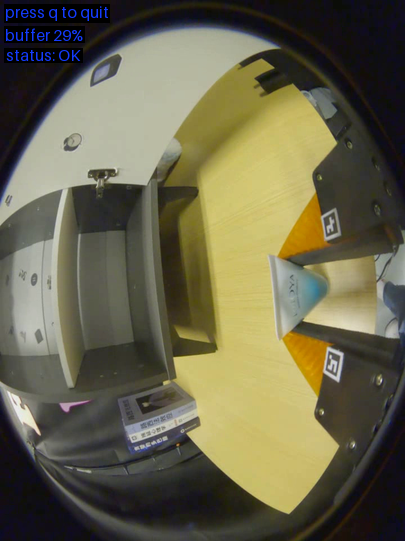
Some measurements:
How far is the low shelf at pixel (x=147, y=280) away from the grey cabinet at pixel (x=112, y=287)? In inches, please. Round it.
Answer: 4in
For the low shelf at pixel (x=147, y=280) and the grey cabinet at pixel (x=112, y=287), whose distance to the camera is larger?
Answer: the grey cabinet
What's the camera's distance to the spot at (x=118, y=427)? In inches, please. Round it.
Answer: 7in
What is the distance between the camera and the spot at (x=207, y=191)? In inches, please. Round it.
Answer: 5in
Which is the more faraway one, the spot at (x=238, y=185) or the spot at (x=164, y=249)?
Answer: the spot at (x=164, y=249)
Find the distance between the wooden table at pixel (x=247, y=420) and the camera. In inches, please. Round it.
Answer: 4in
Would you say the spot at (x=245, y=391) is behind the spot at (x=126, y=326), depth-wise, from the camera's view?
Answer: no
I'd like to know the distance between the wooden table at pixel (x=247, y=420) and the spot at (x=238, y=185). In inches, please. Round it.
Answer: 7in
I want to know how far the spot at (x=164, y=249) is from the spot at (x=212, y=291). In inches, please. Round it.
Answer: 4in
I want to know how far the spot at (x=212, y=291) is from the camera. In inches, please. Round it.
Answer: 6in
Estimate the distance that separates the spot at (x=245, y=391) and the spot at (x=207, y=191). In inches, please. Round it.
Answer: 6in
